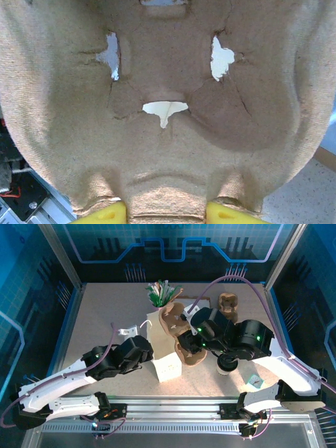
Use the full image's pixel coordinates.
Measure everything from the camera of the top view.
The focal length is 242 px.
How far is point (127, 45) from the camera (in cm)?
10.8
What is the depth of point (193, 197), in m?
0.083
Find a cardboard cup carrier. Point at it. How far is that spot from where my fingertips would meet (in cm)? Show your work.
Where the fingertips would meet: pixel (166, 216), depth ≈ 9.3 cm
Cardboard cup carrier: pixel (162, 69), depth ≈ 11.1 cm
Forward = object depth − fingertip depth = 11.1 − 9.3 = 1.8 cm
Right of the fingertips ≈ -0.2 cm
Down from the fingertips ≈ -6.1 cm
Total distance = √(forward² + right² + down²) = √(1.8² + (-0.2)² + (-6.1)²) = 6.4 cm
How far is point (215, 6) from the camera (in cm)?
9.9
